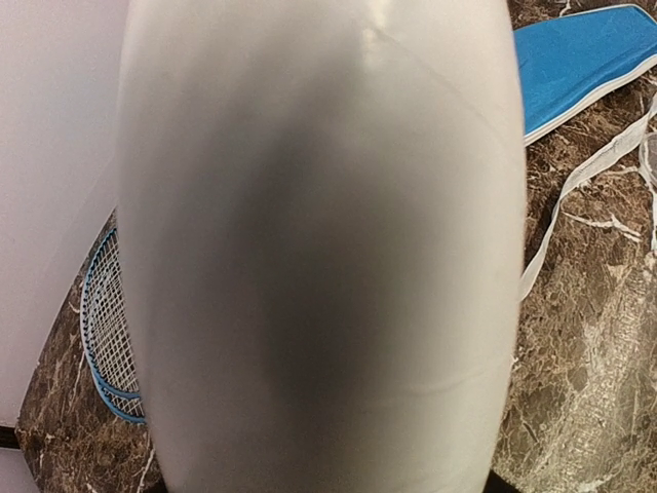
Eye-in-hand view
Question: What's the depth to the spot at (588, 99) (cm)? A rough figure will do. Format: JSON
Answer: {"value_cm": 23}

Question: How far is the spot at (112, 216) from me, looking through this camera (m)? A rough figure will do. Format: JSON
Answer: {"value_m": 0.46}

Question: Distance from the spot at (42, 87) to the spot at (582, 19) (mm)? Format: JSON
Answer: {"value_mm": 674}

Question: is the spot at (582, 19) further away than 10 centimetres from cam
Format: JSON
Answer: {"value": true}

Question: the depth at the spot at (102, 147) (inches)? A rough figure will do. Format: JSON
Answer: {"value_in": 18}

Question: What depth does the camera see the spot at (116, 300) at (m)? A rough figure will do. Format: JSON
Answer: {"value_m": 0.37}

